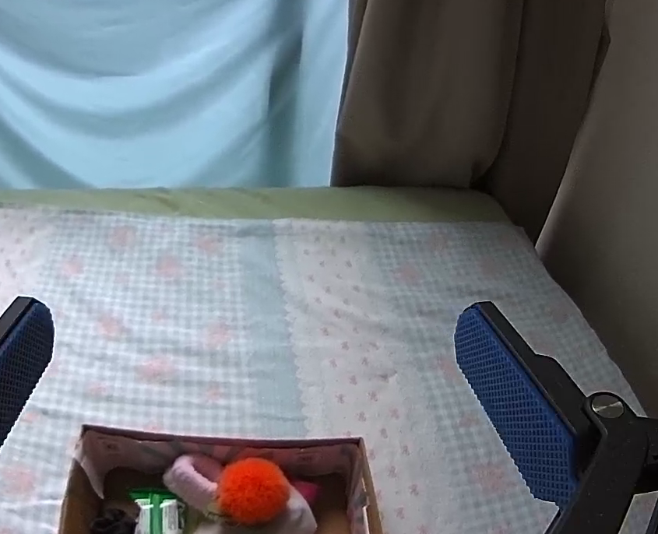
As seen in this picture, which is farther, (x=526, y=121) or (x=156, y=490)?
(x=526, y=121)

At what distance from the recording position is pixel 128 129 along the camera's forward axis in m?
1.05

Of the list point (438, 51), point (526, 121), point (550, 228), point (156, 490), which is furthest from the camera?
point (550, 228)

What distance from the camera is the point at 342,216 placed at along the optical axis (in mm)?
952

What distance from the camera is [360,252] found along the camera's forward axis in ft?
2.89

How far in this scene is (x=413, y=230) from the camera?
94.7 cm

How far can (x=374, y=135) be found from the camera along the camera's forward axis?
980 millimetres

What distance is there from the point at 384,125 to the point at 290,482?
71.6cm

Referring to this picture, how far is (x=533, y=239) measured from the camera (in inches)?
46.43

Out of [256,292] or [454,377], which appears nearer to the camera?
[454,377]

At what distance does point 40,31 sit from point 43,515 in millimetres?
973

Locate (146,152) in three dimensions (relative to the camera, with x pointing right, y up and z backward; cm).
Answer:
(-45.2, 27.9, -110.8)

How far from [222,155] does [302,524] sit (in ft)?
3.04

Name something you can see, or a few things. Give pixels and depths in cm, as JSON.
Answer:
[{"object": "pink soft roll", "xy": [192, 475], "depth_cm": 47.2}, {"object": "orange pom-pom", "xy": [251, 490], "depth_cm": 43.9}, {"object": "blue cloth", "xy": [100, 40], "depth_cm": 88.9}, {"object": "green packet", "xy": [161, 532], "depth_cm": 44.2}, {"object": "white cloth", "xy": [296, 521], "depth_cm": 47.3}, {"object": "light blue checked sheet", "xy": [177, 298], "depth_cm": 74.7}]

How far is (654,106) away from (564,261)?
0.45m

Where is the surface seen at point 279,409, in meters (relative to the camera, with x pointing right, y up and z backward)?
(-0.062, -0.197, -0.637)

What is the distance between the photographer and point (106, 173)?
1121mm

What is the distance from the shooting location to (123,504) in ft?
1.59
